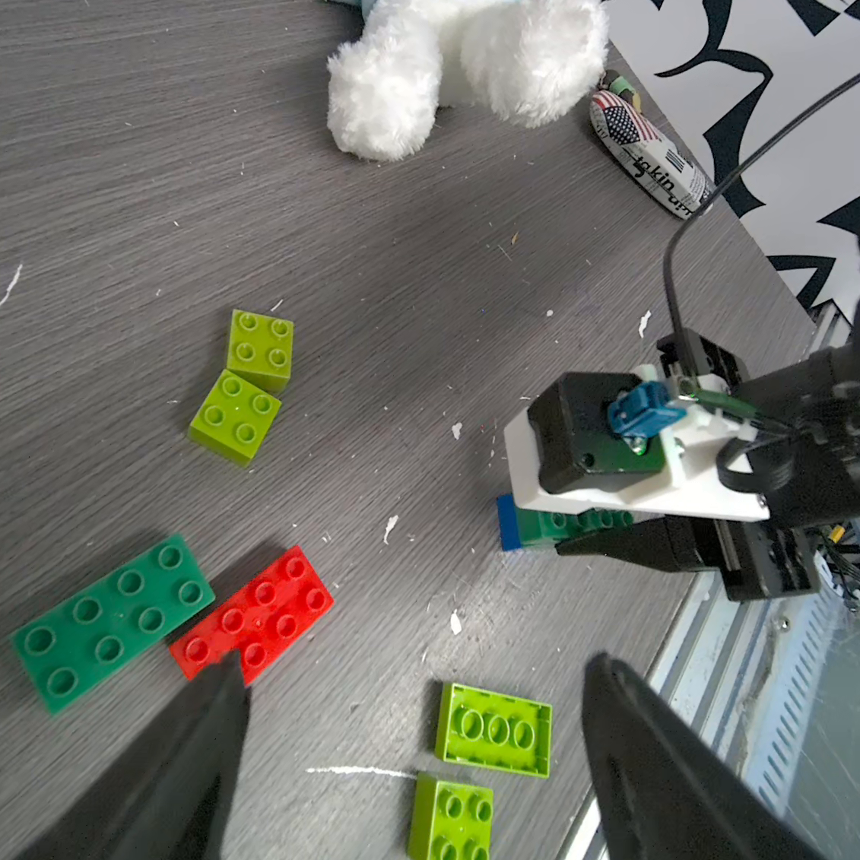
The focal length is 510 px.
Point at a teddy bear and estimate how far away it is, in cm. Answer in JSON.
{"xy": [490, 36], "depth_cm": 31.8}
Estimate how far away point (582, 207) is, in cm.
46.5
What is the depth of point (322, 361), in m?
0.29
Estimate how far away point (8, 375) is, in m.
0.22
